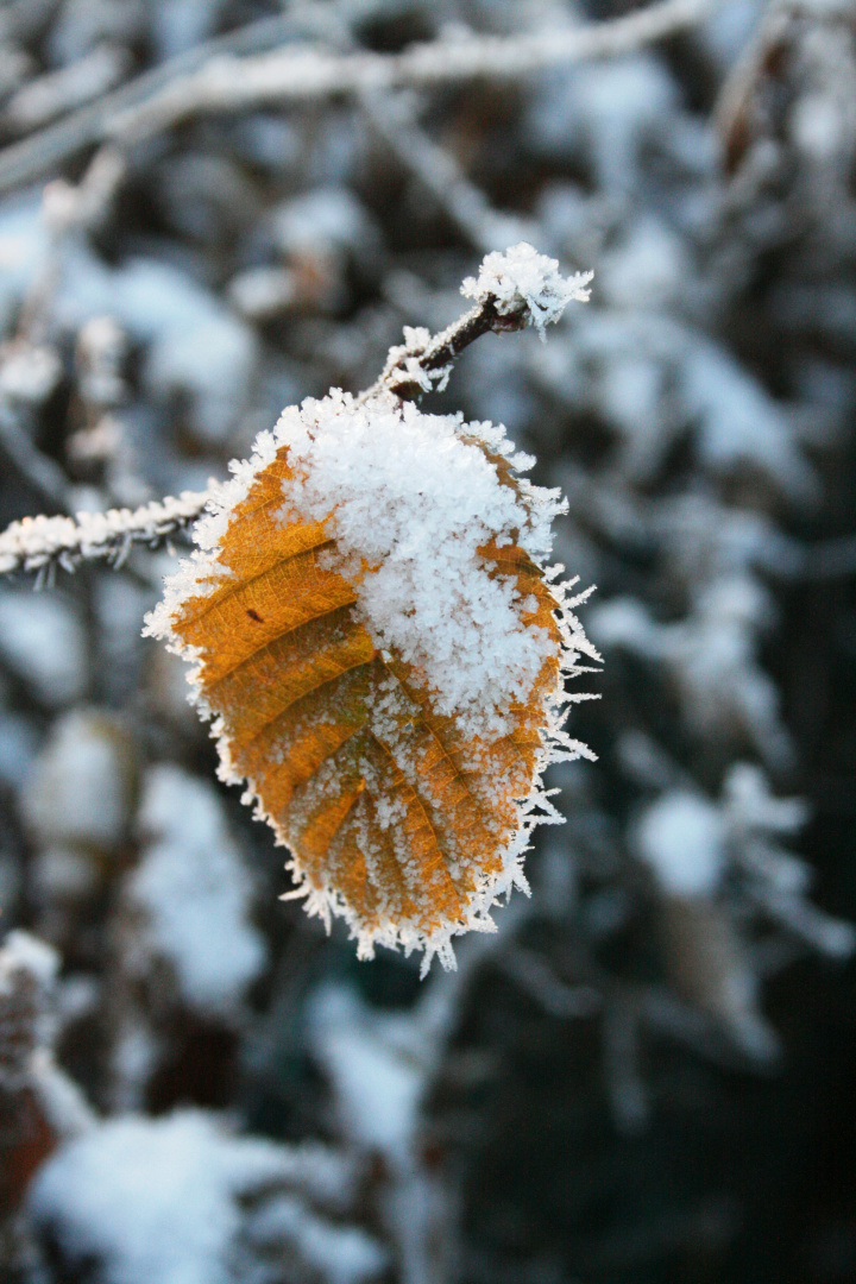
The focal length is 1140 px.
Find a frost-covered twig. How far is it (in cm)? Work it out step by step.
Location: (496, 310)
Endpoints: (362, 398), (591, 272)
Size in the image = sqrt((591 - 362)**2 + (398 - 272)**2) = 261 px
Actual size ~ 2.2 cm
Distance from the camera = focal length * actual size / size in the image = 1140 * 2.2 / 261 = 9.6 cm
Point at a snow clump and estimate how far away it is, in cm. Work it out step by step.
Location: (527, 285)
Endpoints: (467, 276), (587, 295)
Size in the image = sqrt((587 - 467)**2 + (295 - 276)**2) = 121 px
Actual size ~ 1.0 cm
Distance from the camera = focal length * actual size / size in the image = 1140 * 1.0 / 121 = 9.4 cm
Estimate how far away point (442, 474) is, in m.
0.10
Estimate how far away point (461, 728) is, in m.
0.10
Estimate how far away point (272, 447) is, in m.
0.10
